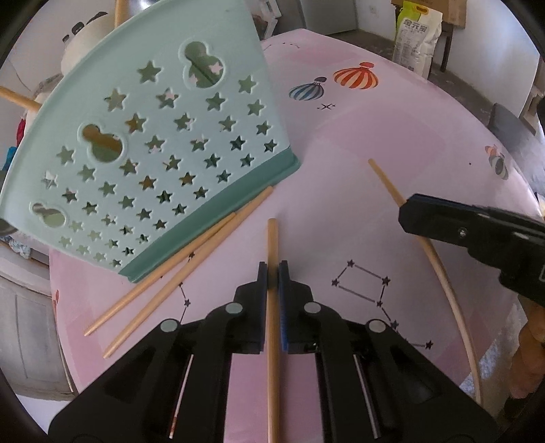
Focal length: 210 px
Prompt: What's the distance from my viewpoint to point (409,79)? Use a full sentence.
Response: From where the picture was taken, point (409,79) is about 6.7in away.

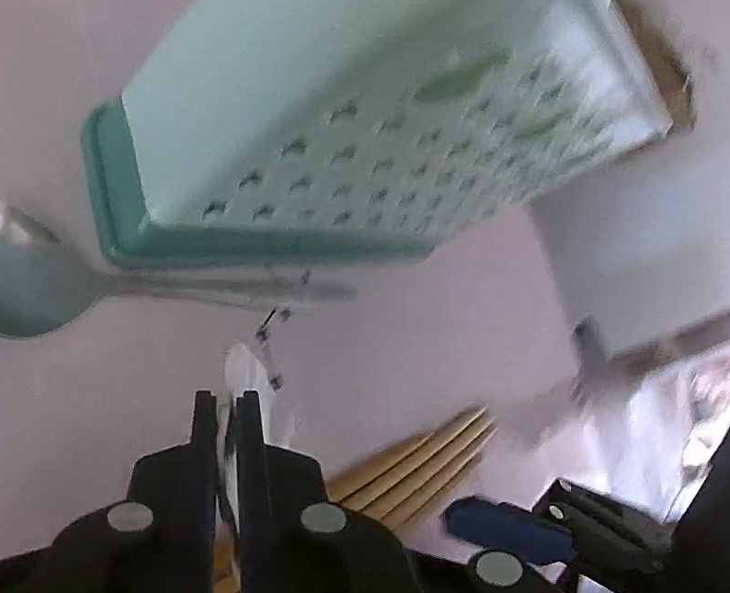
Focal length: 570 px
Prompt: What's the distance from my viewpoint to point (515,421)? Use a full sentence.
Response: From where the picture was taken, point (515,421) is about 12.7in away.

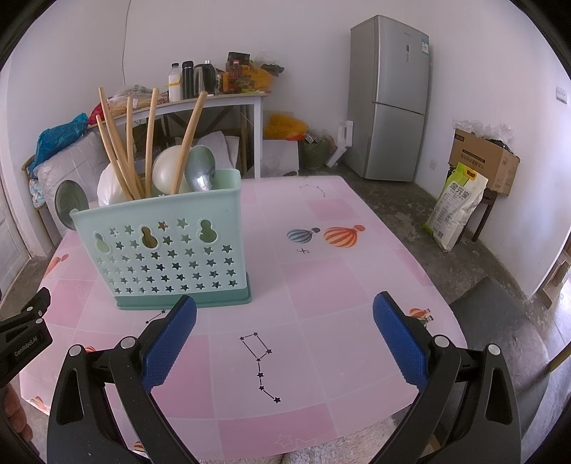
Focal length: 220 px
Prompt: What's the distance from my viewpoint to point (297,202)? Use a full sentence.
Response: From where the picture was taken, point (297,202) is about 18.5in away.

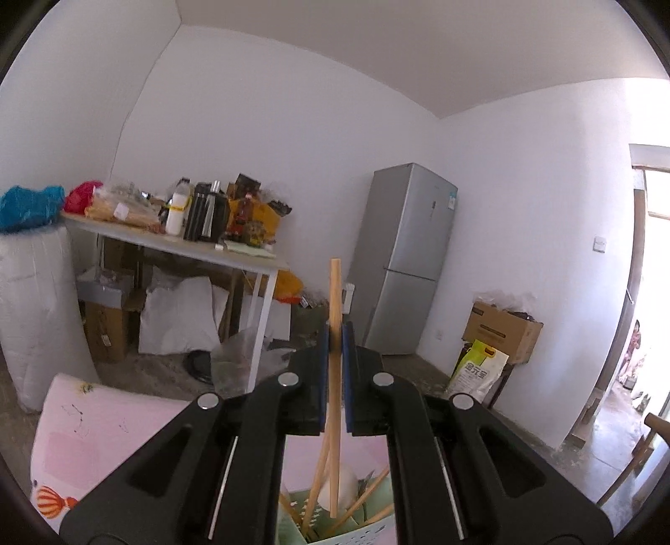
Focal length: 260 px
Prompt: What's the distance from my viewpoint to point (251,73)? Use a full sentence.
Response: From where the picture was taken, point (251,73) is about 72.0in away.

